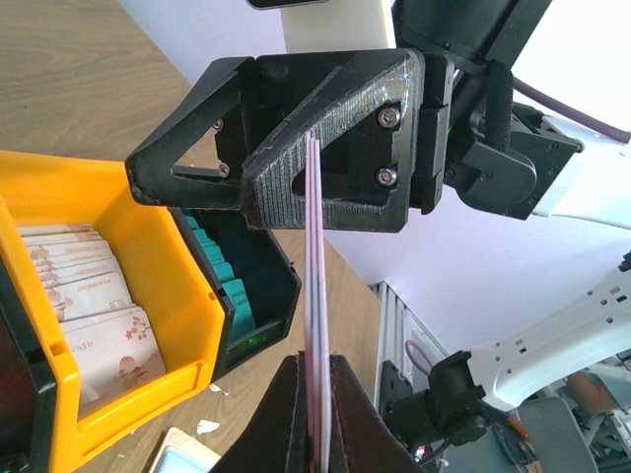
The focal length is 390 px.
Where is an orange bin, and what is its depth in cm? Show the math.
Location: (44, 189)
Edges: (84, 160), (143, 421)
Span in the image = √((143 - 84)² + (421 - 160)²) = 268 px
Real span ≈ 18.0 cm
Distance from the camera = focal length · real span / span in the image = 390 · 18.0 / 268 = 26.2 cm
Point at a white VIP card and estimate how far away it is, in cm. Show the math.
Location: (104, 293)
Edges: (84, 279), (93, 313)
Span in the image = √((93 - 84)² + (313 - 279)²) = 35 px
Real span ≈ 2.7 cm
Distance from the camera = focal length · real span / span in the image = 390 · 2.7 / 35 = 30.1 cm
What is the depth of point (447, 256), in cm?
73.4
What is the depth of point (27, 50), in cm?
38.4
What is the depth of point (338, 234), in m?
0.75
